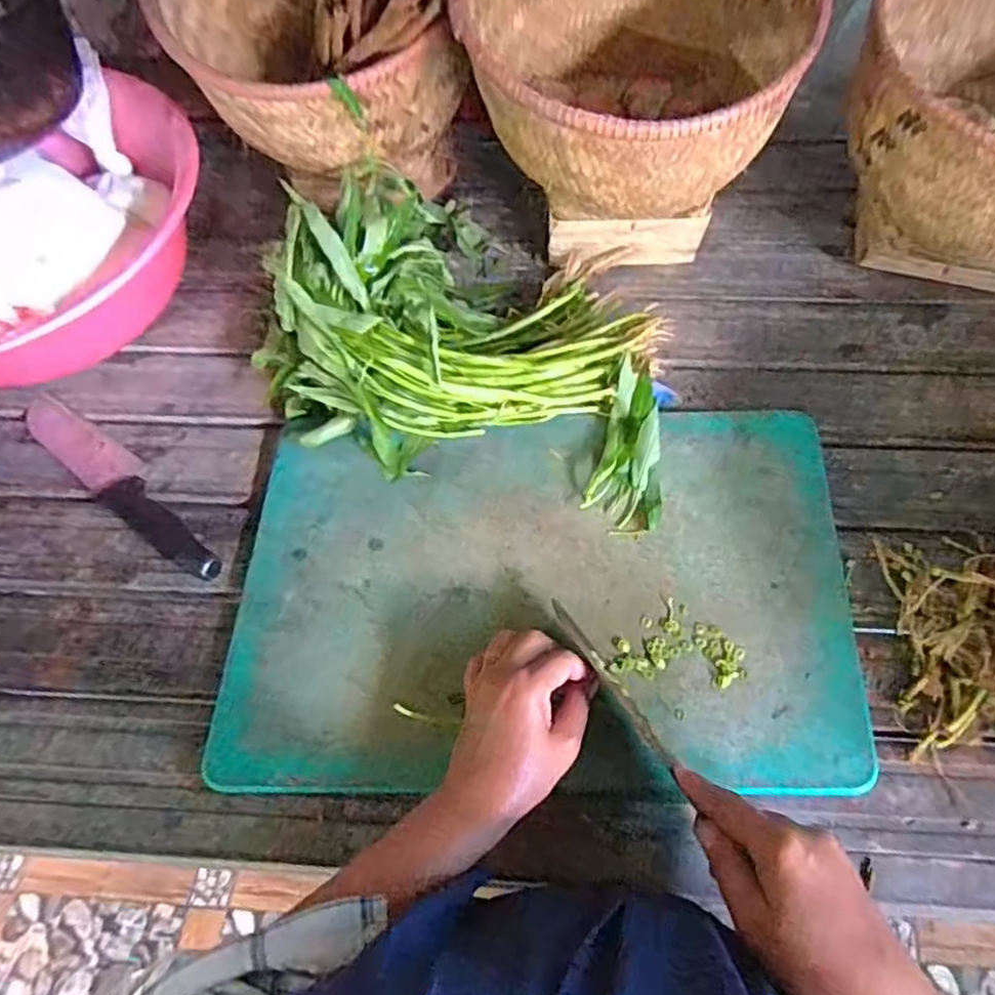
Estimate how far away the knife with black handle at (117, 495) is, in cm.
58.0
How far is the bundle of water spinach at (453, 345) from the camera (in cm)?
56.9
